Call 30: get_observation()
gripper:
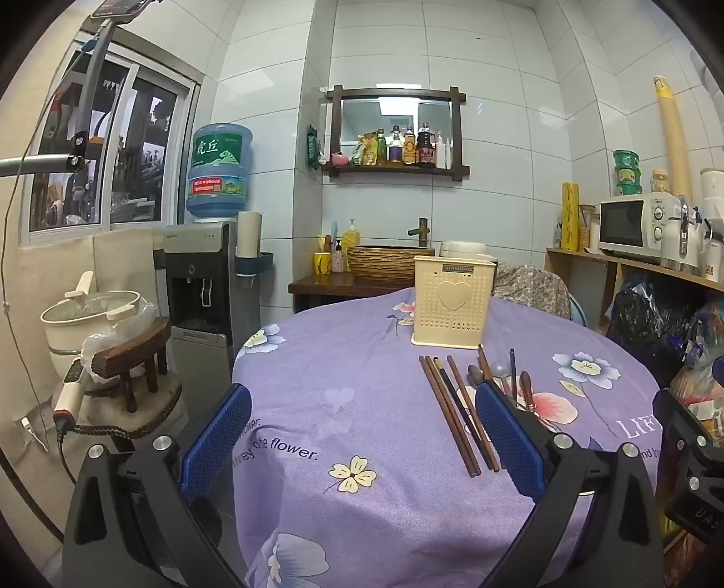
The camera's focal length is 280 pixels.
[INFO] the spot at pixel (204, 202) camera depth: 89.6 cm.
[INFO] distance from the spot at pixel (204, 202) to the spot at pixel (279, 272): 44.0 cm.
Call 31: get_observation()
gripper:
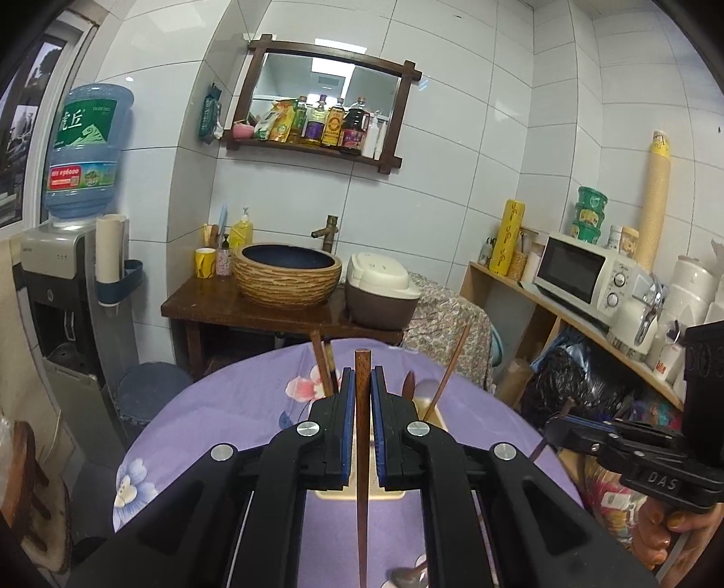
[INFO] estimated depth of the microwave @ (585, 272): 78.2 cm.
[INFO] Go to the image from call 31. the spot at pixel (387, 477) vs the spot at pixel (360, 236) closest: The spot at pixel (387, 477).
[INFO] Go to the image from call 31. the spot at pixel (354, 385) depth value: 11.0 cm.
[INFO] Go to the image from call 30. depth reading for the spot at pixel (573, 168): 118.7 cm.
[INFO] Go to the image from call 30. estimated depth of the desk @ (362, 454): 22.6 cm.
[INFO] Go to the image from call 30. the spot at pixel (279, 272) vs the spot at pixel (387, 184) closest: The spot at pixel (279, 272).
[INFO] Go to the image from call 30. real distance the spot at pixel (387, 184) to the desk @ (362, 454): 140.3 cm.
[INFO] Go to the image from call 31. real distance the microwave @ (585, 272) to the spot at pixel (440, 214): 72.7 cm.
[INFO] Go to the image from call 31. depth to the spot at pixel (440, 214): 127.6 cm.
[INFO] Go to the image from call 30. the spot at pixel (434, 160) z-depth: 126.0 cm.
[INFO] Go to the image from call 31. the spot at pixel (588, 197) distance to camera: 80.9 cm.
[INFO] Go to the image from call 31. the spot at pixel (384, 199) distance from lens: 120.0 cm.
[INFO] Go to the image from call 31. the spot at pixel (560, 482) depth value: 34.8 cm.
